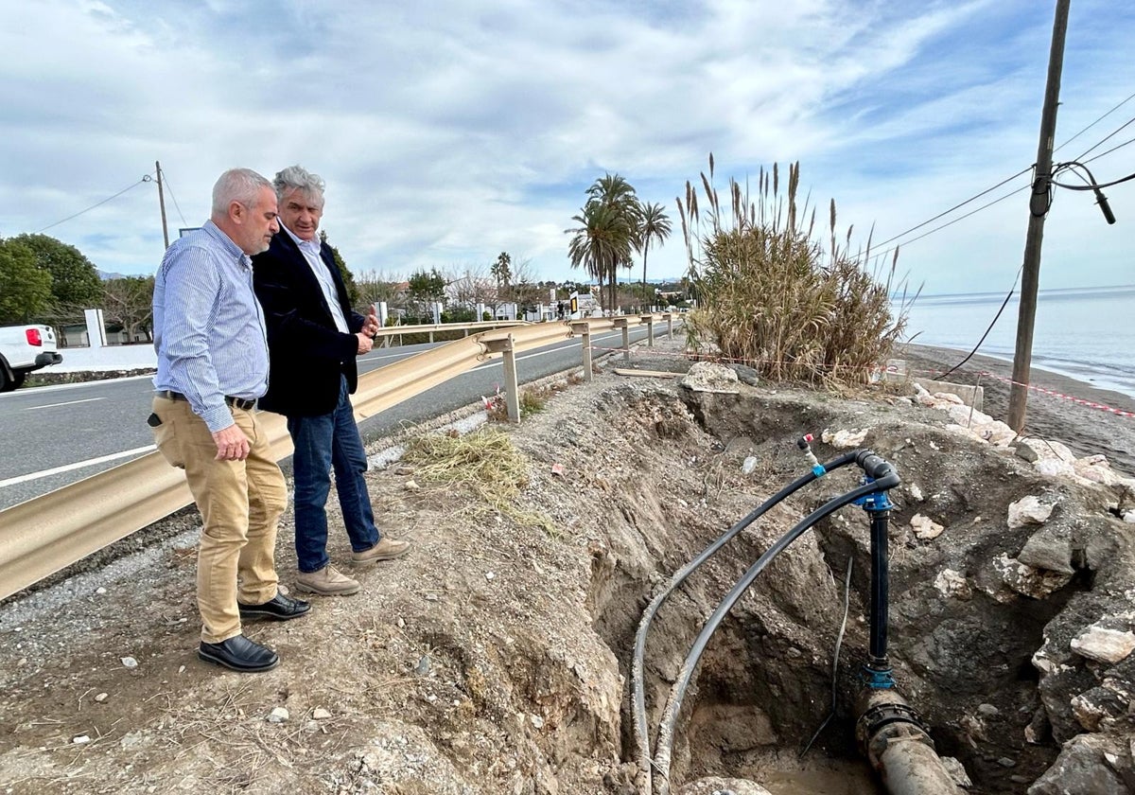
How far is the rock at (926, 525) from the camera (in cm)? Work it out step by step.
Opposite edges: (911, 518), (939, 535)
True size ~ 25.7 cm
Size in pixels = sqrt((939 - 911)**2 + (535 - 518)**2) = 33 px
Focal length ~ 590 px
Depth = focal length * true size / size in pixels = 590 * 25.7 / 33 = 459.5 cm
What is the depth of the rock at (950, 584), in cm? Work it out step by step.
Opposite edges: (933, 584), (969, 585)
True size ~ 25.7 cm
Size in pixels = sqrt((969 - 933)**2 + (585 - 584)**2) = 36 px
Depth = focal length * true size / size in pixels = 590 * 25.7 / 36 = 421.2 cm
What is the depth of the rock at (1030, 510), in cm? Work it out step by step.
Opposite edges: (1007, 515), (1053, 506)
True size ~ 32.5 cm
Size in pixels = sqrt((1053 - 1007)**2 + (515 - 506)**2) = 47 px
Depth = focal length * true size / size in pixels = 590 * 32.5 / 47 = 408.0 cm
